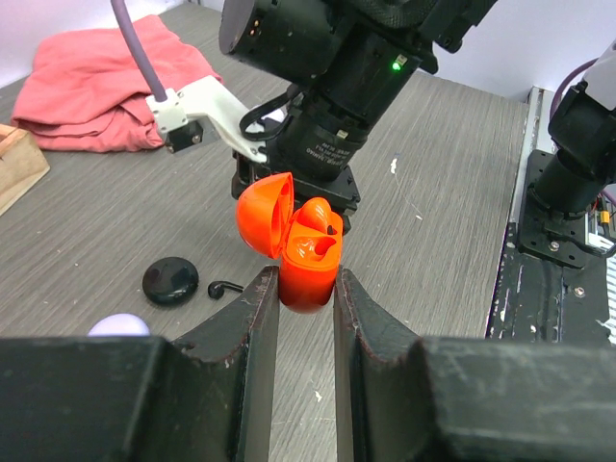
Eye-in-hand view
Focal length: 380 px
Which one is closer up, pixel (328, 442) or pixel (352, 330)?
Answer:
Pixel (352, 330).
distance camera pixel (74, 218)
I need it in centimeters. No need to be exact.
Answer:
39 cm.
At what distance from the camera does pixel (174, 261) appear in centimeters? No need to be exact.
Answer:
35 cm.
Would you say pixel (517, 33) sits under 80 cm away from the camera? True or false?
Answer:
True.
